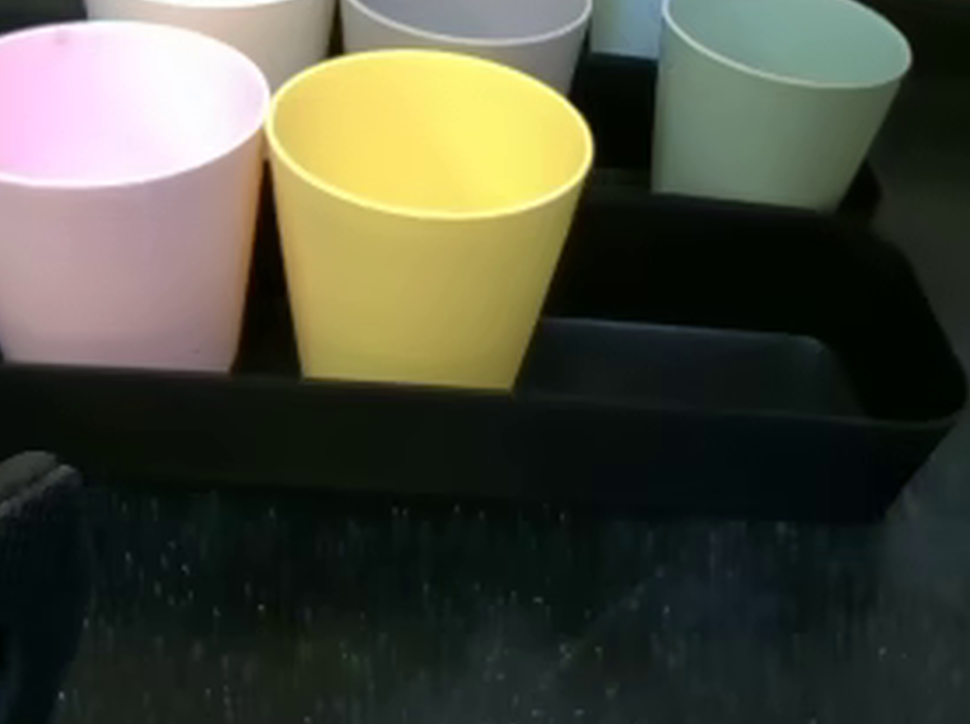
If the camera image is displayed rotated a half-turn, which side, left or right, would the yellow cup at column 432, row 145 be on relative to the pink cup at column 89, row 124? left
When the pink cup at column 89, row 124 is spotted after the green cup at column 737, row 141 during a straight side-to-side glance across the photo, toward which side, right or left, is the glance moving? left
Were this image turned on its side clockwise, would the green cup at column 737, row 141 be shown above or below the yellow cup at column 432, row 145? below
